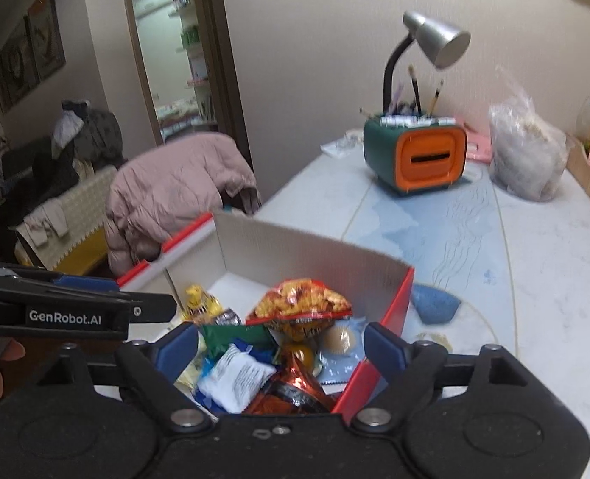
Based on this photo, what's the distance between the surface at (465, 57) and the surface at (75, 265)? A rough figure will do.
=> The distance is about 202 cm.
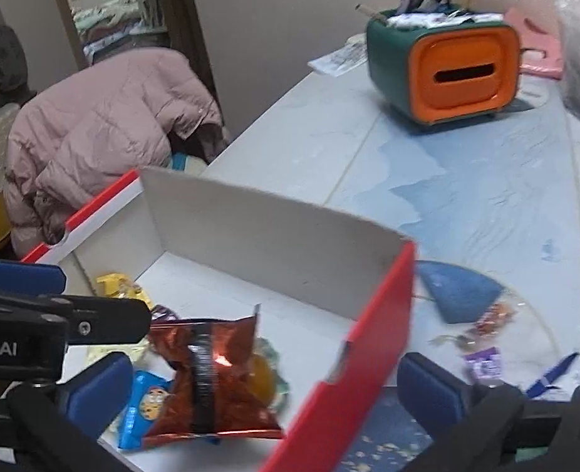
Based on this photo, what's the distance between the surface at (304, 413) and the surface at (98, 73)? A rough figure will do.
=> The distance is about 104 cm.
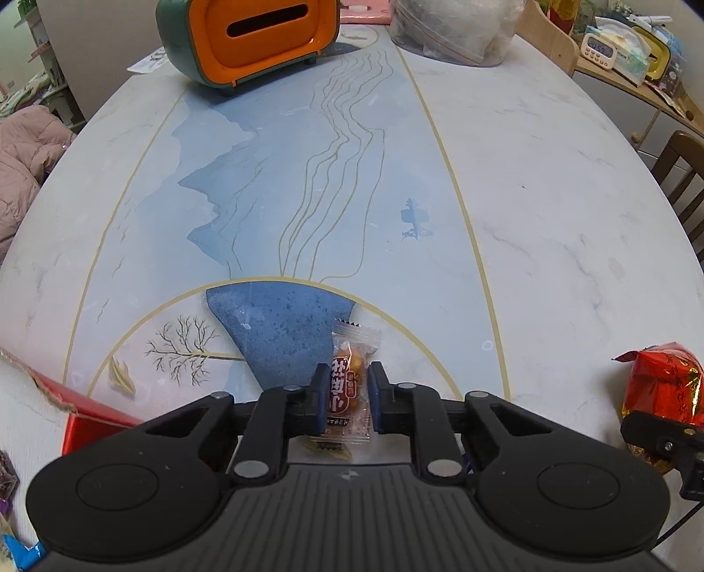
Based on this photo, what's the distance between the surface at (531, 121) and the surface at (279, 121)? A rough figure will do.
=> The distance is about 27 cm.
